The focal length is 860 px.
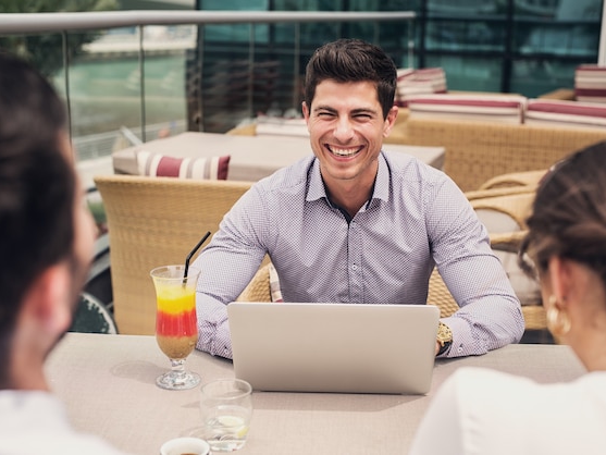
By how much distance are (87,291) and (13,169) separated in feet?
10.9

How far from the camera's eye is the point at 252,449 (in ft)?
4.49

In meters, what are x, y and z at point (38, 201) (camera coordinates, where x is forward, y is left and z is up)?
(0.65, 0.20, 0.02)

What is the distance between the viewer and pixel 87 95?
517cm

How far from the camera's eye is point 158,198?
9.92 ft

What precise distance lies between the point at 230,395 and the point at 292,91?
5.38 metres

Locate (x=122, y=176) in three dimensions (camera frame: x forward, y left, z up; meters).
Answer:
(3.02, 0.63, 0.18)

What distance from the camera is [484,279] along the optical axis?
7.00 ft

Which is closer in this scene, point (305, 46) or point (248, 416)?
point (248, 416)

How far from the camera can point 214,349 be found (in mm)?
1746

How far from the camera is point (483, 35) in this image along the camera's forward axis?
10.3 meters

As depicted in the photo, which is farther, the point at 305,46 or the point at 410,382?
the point at 305,46

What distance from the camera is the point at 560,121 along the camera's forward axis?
4.73 m

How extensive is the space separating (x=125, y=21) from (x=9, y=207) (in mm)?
3350

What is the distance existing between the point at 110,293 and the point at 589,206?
10.9ft

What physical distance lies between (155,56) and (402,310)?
3309 millimetres

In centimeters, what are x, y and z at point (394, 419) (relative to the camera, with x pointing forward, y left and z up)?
(147, -16, -33)

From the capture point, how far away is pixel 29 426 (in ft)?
2.18

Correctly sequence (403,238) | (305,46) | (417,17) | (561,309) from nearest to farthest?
(561,309) → (403,238) → (305,46) → (417,17)

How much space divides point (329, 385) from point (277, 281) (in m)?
0.84

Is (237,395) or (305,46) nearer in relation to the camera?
(237,395)

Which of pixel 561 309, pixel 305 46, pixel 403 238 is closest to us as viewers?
pixel 561 309

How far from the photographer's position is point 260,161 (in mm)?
3512
